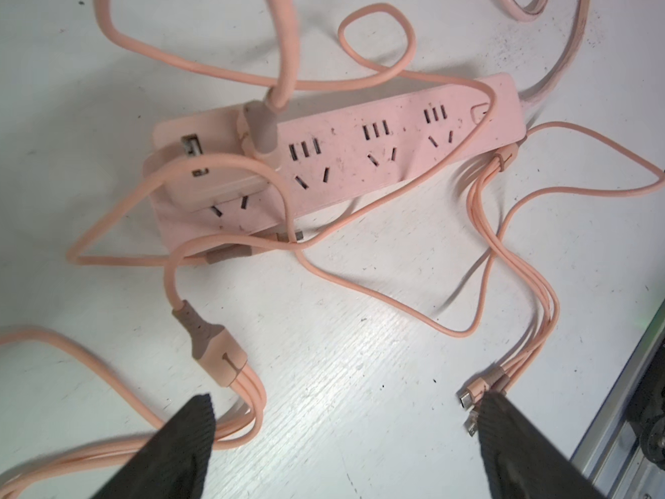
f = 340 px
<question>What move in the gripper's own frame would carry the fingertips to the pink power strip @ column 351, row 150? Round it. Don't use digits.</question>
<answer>Zero centimetres to the right / four centimetres up / eleven centimetres forward</answer>
